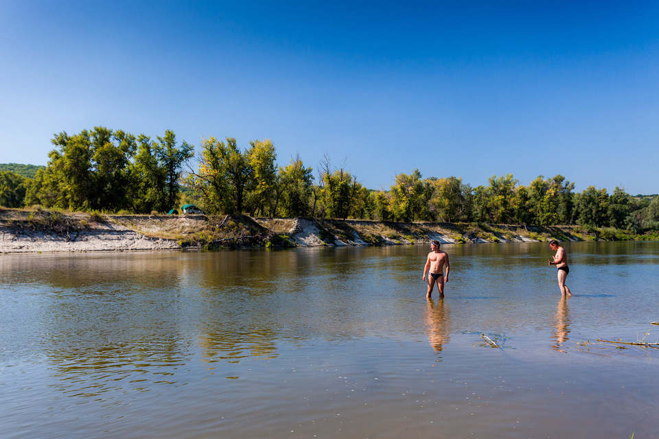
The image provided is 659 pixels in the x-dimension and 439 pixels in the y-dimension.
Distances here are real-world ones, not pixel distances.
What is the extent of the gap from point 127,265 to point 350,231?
48226 millimetres

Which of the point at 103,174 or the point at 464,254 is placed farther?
the point at 103,174

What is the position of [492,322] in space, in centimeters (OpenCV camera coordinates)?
(454, 287, 1091)

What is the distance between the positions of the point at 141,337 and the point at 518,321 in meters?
10.0

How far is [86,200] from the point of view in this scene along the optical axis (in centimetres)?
6141

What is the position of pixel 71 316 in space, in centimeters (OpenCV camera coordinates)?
(-794, 298, 1204)

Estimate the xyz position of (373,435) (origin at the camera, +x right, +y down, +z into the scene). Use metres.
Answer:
(0.52, 2.56, 4.66)

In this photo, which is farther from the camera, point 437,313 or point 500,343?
point 437,313

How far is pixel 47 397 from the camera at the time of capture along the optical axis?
595 centimetres

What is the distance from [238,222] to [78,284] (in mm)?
41267

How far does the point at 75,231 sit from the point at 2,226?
690 cm

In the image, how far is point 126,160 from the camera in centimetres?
6731

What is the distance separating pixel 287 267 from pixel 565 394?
2367 cm

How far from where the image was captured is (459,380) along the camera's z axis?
6.42m

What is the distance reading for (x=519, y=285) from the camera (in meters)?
18.6

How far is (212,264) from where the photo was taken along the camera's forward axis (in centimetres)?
3019

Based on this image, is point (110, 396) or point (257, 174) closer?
point (110, 396)

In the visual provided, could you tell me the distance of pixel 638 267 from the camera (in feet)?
88.6

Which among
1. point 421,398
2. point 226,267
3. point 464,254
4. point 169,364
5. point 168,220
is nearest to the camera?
point 421,398

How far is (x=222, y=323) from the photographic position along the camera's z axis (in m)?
11.0

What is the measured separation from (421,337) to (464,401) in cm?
377

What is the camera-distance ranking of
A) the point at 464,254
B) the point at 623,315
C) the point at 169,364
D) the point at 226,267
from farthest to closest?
the point at 464,254 → the point at 226,267 → the point at 623,315 → the point at 169,364

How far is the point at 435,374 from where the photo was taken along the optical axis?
6.67 metres
